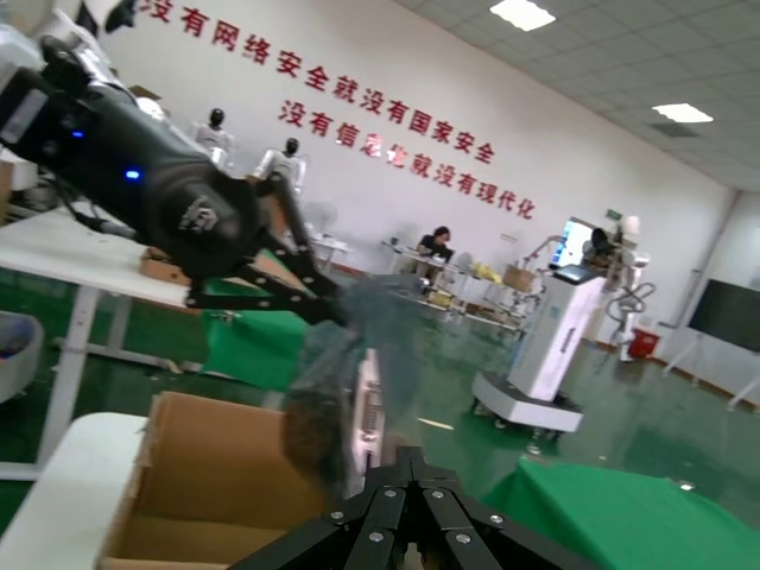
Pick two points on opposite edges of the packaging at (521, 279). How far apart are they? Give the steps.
Actual span ~ 39.3 cm
Edge pixels: (503, 274), (532, 283)
Span in pixels = sqrt((532 - 503)**2 + (283 - 274)**2) = 30 px
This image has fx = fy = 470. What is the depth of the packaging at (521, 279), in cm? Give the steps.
Distance from the camera = focal length * actual span / span in pixels = 470 * 39.3 / 30 = 615.7 cm
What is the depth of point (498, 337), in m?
6.221
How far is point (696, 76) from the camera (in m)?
4.961
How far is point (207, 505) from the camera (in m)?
0.567
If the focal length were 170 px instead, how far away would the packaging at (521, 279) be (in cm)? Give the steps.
Distance from the camera = focal length * actual span / span in pixels = 170 * 39.3 / 30 = 222.7 cm
